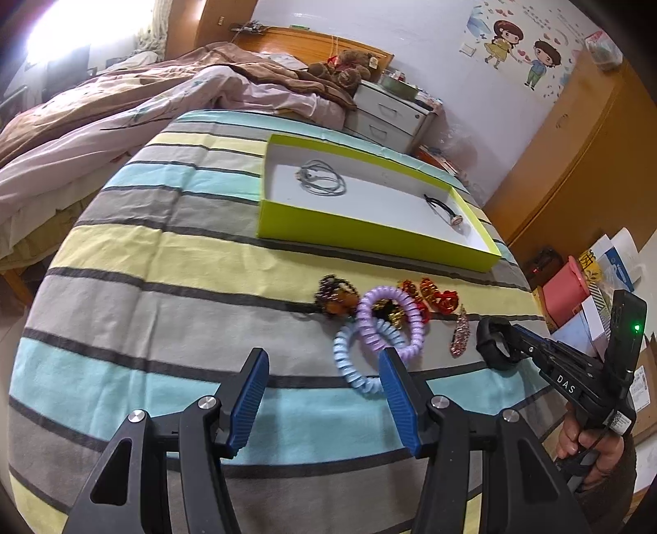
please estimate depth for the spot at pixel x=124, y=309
11.7cm.

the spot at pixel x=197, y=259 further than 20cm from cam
No.

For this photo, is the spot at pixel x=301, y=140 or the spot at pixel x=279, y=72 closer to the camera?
The spot at pixel x=301, y=140.

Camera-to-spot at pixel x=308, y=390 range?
13.4cm.

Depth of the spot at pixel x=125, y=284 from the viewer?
12.4cm.

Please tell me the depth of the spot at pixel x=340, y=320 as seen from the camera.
17.0cm.

